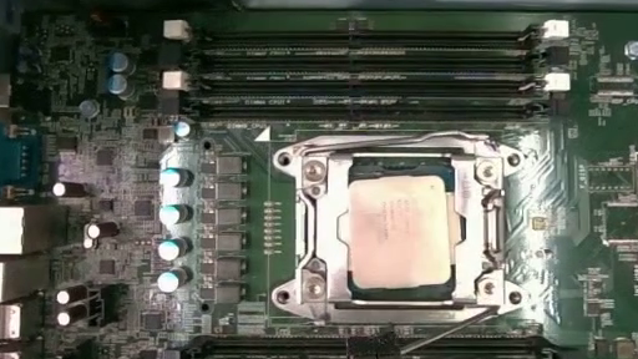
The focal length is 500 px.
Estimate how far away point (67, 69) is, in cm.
20.5
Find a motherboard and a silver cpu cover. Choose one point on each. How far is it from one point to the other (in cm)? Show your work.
Motherboard: pixel (273, 185), depth: about 20.3 cm
Silver cpu cover: pixel (389, 233), depth: about 19.3 cm
Gap across the image: about 5.0 cm
Depth gap = 20.3 - 19.3 = 1.0 cm
Distance = sqrt(gap across the image^2 + depth gap^2) = sqrt(5.0^2 + 1.0^2) = 5.1 cm
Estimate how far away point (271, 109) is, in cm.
20.1
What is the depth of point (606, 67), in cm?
20.6
